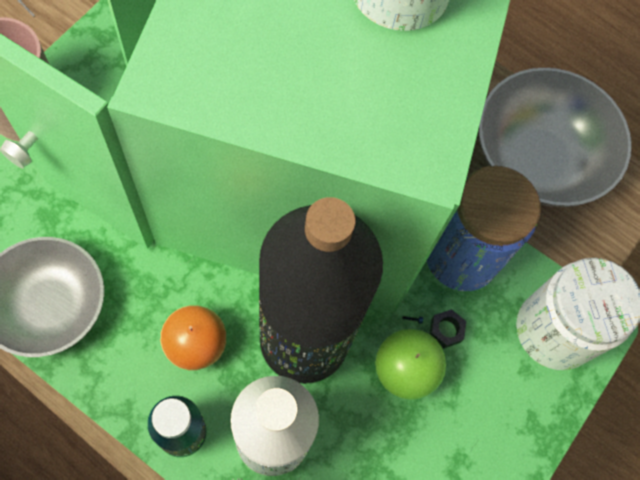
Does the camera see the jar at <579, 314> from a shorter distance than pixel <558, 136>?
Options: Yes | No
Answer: Yes
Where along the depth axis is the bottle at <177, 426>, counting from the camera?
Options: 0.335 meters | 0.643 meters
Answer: 0.643 meters
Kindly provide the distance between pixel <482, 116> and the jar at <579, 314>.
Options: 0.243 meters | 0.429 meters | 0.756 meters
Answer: 0.243 meters
